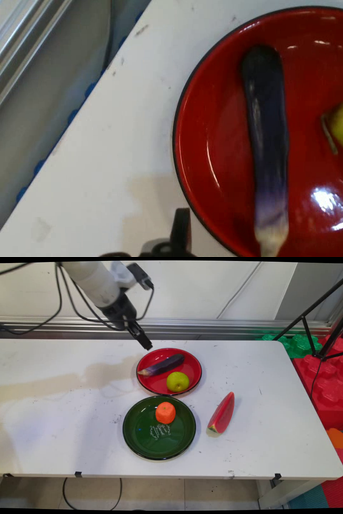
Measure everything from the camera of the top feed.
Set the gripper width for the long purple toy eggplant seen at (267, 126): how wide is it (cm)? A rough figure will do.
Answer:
3 centimetres
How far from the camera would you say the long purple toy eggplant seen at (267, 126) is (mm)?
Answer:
347 millimetres
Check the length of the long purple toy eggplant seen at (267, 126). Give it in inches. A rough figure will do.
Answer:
8 inches
